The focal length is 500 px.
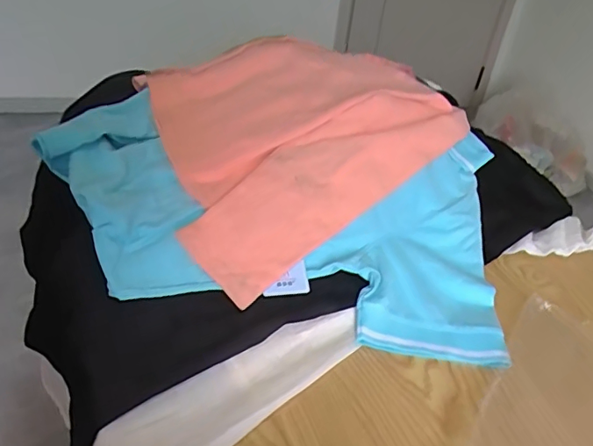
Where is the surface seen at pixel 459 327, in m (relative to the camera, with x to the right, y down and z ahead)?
(0.160, 0.103, 0.494)

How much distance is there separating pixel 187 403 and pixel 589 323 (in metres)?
0.414

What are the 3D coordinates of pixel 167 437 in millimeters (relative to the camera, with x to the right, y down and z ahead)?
(-97, 161, 377)

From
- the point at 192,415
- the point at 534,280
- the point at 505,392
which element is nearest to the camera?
the point at 192,415

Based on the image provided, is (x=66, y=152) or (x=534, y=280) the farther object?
(x=534, y=280)

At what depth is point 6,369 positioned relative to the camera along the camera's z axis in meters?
1.296

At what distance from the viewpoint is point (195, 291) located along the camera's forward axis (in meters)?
0.476

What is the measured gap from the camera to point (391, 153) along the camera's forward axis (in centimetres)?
60.4

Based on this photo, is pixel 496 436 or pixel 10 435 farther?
pixel 10 435

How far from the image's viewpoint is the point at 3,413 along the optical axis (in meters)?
1.178

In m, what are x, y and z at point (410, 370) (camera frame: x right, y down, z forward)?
(0.103, 0.133, 0.454)

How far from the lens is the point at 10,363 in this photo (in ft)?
4.283

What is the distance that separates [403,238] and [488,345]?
145 mm

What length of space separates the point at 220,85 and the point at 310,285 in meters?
0.341

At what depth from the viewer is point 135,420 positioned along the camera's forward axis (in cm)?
38.8

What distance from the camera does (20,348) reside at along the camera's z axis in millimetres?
1324

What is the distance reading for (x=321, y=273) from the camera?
51.0 centimetres

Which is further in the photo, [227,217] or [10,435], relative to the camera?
[10,435]

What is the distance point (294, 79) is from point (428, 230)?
0.279m

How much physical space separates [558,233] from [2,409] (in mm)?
1248

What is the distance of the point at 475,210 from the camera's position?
2.025ft

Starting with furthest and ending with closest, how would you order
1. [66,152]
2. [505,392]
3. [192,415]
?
[66,152] → [505,392] → [192,415]

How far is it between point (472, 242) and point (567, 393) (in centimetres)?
19.7
